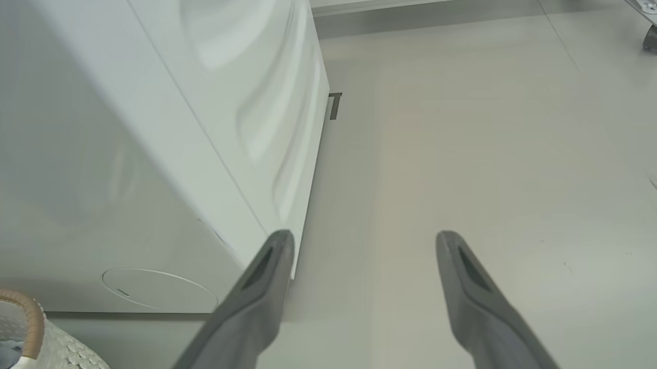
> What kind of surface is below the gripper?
A smooth, pale floor
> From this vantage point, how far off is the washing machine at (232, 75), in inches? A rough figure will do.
13 in.
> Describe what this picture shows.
A gripper's two grey fingers point over a smooth, pale floor beside a large white appliance, with part of a woven basket at the lower left.
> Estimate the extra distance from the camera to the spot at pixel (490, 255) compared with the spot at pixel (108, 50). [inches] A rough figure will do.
9 in.
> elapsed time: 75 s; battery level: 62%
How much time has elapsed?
75 s
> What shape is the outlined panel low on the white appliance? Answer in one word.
Oval
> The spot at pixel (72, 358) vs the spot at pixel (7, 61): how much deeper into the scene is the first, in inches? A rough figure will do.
6 in.
